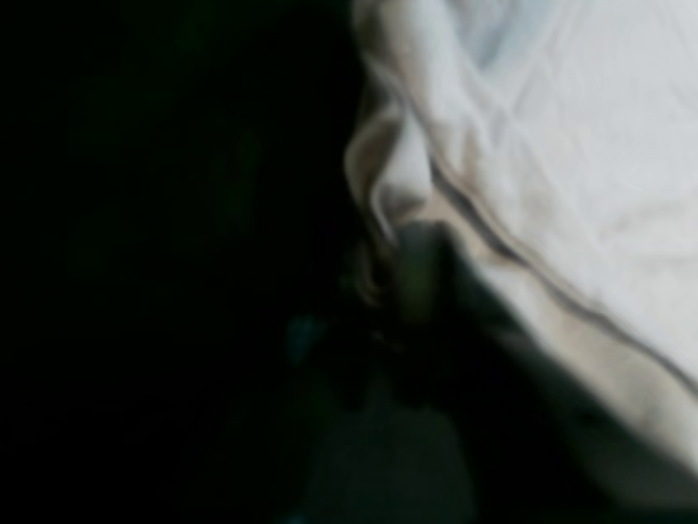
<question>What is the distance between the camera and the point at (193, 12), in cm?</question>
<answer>9.9 centimeters</answer>
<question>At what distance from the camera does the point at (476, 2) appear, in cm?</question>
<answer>13.7 centimeters</answer>
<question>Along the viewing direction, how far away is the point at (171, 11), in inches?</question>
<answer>3.8 inches</answer>
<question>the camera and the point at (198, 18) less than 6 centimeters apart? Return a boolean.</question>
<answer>false</answer>
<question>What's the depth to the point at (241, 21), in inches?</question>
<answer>4.1 inches</answer>
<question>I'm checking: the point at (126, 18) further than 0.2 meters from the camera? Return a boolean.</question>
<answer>false</answer>
